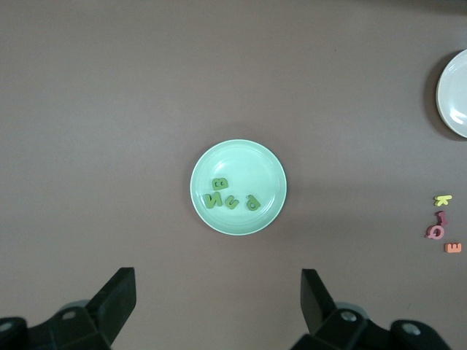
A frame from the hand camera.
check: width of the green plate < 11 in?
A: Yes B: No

A: Yes

